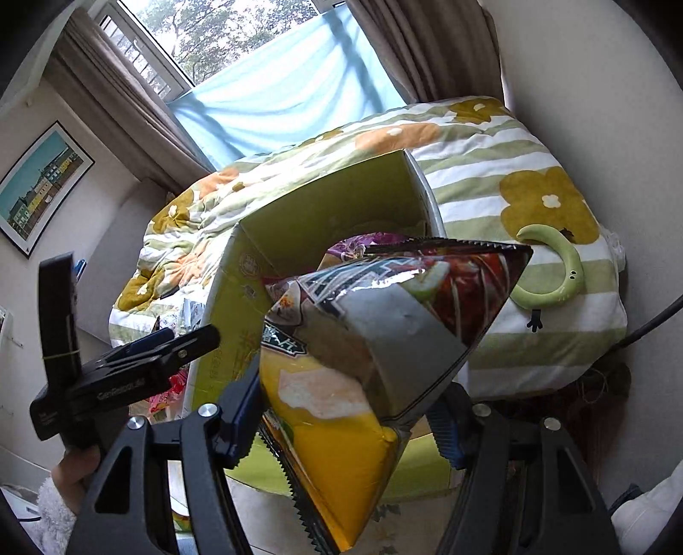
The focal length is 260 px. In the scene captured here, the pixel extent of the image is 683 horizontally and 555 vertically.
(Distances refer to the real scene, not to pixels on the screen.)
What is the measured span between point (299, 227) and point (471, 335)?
29.7 centimetres

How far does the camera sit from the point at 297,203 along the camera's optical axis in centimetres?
31.5

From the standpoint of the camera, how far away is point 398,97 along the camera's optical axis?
1.060 m

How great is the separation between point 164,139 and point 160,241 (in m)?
0.610

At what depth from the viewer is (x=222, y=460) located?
0.204 ft

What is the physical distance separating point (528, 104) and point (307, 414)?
1.183 m

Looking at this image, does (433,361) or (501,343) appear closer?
(433,361)

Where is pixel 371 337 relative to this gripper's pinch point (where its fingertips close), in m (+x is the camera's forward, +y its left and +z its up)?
(-0.049, -0.008, 0.022)

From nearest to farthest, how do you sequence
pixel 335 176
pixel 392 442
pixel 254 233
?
1. pixel 392 442
2. pixel 335 176
3. pixel 254 233

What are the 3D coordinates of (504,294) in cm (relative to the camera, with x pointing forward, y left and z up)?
(7.6, -5.5, -0.1)

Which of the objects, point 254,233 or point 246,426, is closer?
point 246,426

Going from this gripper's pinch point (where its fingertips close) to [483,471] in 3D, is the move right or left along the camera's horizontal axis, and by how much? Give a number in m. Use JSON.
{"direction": "right", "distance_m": 0.037}

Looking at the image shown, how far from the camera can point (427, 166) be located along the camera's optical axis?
0.639 metres

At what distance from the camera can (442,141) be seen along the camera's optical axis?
2.181 feet

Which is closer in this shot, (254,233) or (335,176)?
(335,176)

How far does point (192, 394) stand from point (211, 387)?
0.086 feet

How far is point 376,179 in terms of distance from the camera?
278mm

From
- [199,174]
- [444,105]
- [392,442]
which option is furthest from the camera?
[199,174]

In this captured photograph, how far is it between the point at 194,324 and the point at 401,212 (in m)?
0.323

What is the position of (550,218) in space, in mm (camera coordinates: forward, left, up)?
(410, -446, 154)

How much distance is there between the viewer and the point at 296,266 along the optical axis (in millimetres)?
374

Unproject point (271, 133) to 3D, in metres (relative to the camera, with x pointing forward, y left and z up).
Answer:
(1.269, 0.405, 0.902)

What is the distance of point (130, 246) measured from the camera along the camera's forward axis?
1.116m

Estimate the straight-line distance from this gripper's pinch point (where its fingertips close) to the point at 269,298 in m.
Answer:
0.244

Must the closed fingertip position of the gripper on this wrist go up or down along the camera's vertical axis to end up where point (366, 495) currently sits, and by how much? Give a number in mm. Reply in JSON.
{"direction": "down", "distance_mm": 29}

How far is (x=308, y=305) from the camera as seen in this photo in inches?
3.68

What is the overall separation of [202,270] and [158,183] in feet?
3.203
